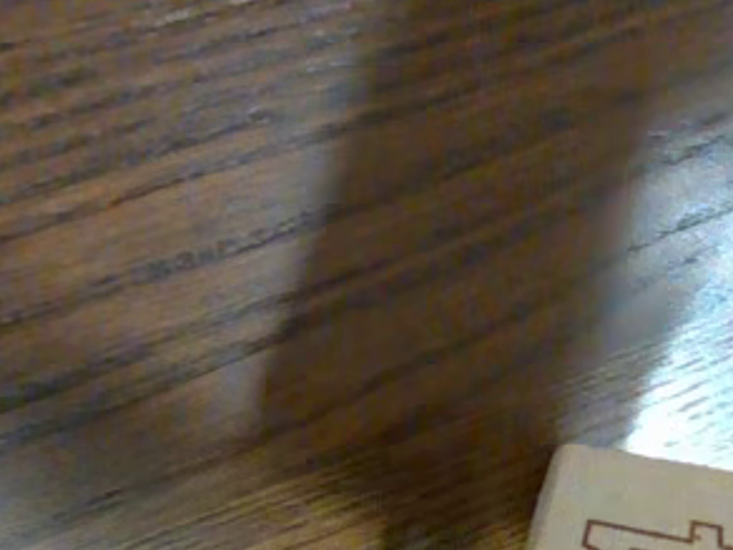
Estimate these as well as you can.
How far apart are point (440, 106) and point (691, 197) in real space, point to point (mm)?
Around 34 millimeters.
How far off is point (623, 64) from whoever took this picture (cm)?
That's 8 centimeters.
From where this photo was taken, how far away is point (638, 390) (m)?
Point (638, 390) sits about 0.10 meters away.
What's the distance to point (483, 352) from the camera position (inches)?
It's about 3 inches away.
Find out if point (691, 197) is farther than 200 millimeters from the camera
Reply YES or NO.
NO
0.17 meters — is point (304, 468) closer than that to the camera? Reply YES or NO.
YES
